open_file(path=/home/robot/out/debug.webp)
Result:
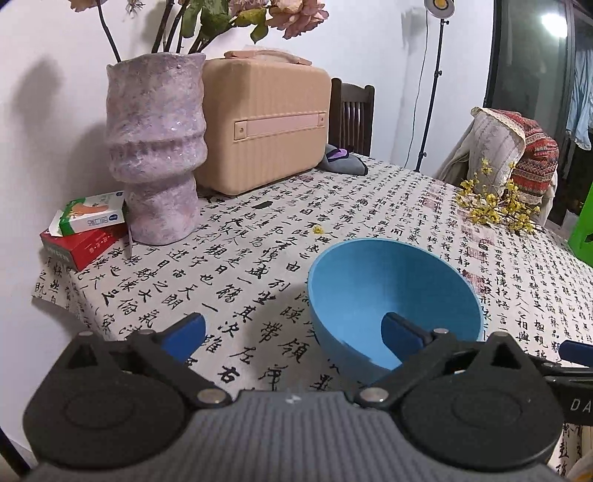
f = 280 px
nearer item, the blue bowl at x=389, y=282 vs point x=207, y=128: The blue bowl at x=389, y=282
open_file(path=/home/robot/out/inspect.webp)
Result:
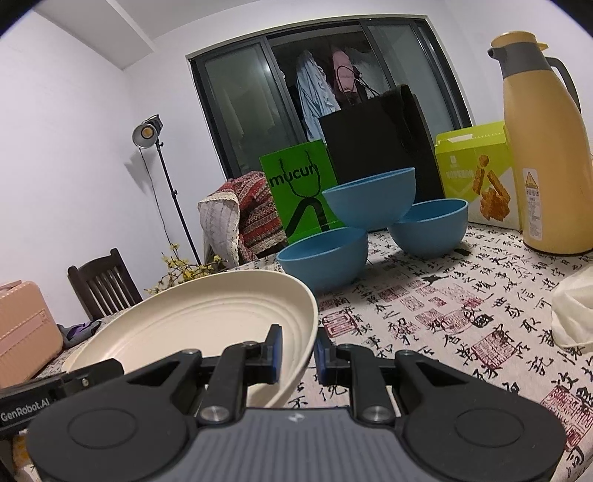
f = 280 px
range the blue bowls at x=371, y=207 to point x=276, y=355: 295 mm
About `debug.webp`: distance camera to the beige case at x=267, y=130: 447 mm
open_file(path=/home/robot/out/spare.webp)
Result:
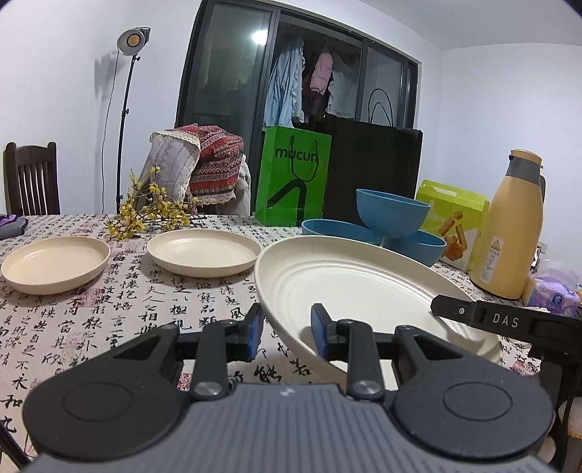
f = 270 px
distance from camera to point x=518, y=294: 425 mm
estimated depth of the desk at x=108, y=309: 261 mm
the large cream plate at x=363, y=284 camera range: 225 mm
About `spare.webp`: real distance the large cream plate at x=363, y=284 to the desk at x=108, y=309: 283 mm
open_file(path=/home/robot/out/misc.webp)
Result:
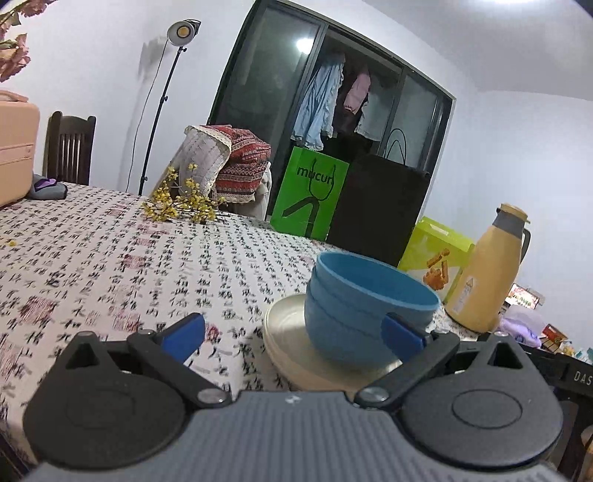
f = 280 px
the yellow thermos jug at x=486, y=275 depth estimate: 542 mm
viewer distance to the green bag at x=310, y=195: 863 mm
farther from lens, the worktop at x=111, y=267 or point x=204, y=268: Point x=204, y=268
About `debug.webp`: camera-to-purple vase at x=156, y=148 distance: 270 mm
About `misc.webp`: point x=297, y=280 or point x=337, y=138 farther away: Point x=337, y=138
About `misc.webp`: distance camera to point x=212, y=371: 263 mm
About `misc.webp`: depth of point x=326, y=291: 265 mm
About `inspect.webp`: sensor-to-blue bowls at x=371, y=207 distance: 356 mm
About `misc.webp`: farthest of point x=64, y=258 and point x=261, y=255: Point x=261, y=255
